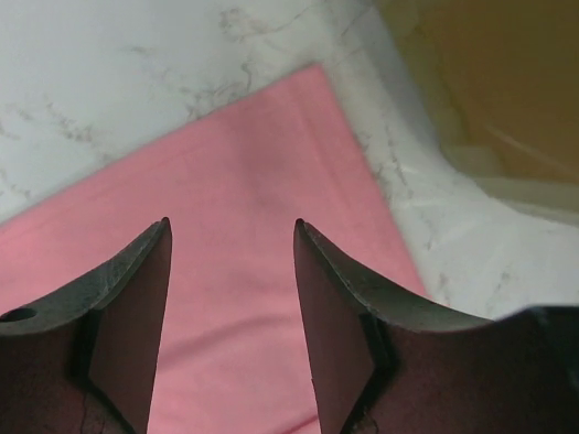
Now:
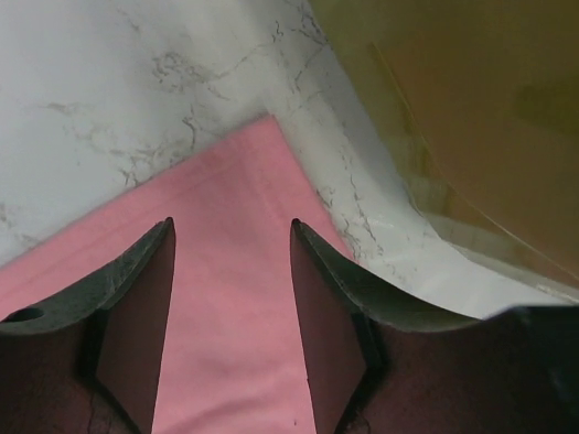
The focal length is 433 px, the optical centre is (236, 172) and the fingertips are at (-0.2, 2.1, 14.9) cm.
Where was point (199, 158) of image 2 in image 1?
[252, 99]
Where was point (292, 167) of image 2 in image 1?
[334, 112]
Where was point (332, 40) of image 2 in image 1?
[377, 2]
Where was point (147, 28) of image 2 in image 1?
out of view
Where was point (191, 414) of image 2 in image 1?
[227, 323]
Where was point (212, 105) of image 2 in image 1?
[267, 54]
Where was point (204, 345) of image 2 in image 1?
[244, 262]
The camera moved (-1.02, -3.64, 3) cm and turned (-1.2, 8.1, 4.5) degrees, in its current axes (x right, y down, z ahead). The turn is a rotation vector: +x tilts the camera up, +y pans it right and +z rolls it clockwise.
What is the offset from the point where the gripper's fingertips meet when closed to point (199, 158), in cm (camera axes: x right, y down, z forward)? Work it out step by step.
Same point in image 1: (252, 99)
Lens distortion: small
Corrected for the turn = (252, 99) rotated by (1.2, -8.1, -4.5) degrees = (184, 91)
Parallax in y = 91 - 158 = -67 px
Pixels from centre = 91 - 172 = -81 px
Depth = (focal length * move down - pixels from centre * move ahead) / parallax = (433 * (-3.64) - (-81) * 3) / (-67) = (-1576.12 - (-243)) / (-67) = -1333.12 / (-67) = 19.9 cm
Right of the camera = (x - centre x) * depth / focal length = (199 - 236) * 19.9 / 433 = -1.7 cm
Down from the camera = (y - centre y) * depth / focal length = (158 - 172) * 19.9 / 433 = -0.6 cm
Offset = (right, down, depth) - fingertips = (-1.7, -0.6, 19.9) - (-0.2, 2.1, 14.9) = (-1.5, -2.7, 5.0) cm
Between the fingers? no
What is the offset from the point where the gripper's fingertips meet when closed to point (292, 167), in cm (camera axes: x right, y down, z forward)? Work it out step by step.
Same point in image 1: (334, 112)
Lens distortion: small
Corrected for the turn = (334, 112) rotated by (1.2, -8.1, -4.5) degrees = (266, 99)
Parallax in y = 99 - 167 = -68 px
Pixels from centre = 99 - 172 = -73 px
Depth = (focal length * move down - pixels from centre * move ahead) / parallax = (433 * (-3.64) - (-73) * 3) / (-68) = (-1576.12 - (-219)) / (-68) = -1357.12 / (-68) = 20.0 cm
Right of the camera = (x - centre x) * depth / focal length = (292 - 236) * 20.0 / 433 = 2.6 cm
Down from the camera = (y - centre y) * depth / focal length = (167 - 172) * 20.0 / 433 = -0.2 cm
Offset = (right, down, depth) - fingertips = (2.6, -0.2, 20.0) - (-0.2, 2.1, 14.9) = (2.8, -2.3, 5.1) cm
Between the fingers? no
